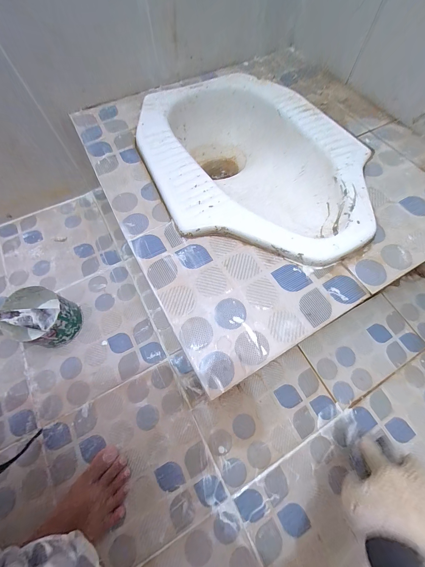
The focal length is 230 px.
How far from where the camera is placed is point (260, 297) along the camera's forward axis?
0.302 m

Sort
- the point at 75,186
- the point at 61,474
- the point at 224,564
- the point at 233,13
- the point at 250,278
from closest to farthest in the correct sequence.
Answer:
the point at 250,278, the point at 224,564, the point at 61,474, the point at 233,13, the point at 75,186

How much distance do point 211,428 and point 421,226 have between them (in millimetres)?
477

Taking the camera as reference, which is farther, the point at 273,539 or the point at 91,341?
the point at 91,341

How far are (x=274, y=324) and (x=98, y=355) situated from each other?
368 mm

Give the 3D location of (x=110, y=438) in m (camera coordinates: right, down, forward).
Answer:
(-0.181, 0.275, 0.403)

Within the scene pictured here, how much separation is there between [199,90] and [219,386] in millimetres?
574

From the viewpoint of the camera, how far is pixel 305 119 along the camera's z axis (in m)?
0.429

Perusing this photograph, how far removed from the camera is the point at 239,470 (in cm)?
39.0

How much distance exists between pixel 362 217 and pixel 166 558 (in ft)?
1.935

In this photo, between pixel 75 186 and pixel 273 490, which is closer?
pixel 273 490

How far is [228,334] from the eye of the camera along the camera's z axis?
0.285m

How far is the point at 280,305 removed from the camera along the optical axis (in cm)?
30.0

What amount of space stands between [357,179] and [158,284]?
35.4cm

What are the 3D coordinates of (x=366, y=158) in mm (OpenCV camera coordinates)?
(270, -218, 397)

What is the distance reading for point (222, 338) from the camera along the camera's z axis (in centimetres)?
28.4

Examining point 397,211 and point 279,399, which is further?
point 279,399

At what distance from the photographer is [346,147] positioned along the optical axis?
398 mm

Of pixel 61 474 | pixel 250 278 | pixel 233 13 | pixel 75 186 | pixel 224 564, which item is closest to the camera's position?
pixel 250 278

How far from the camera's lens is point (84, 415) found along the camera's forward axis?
0.418 meters

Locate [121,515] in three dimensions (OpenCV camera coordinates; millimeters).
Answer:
(-142, 365, 357)

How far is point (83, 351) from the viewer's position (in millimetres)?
465

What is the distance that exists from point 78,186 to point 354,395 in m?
0.894
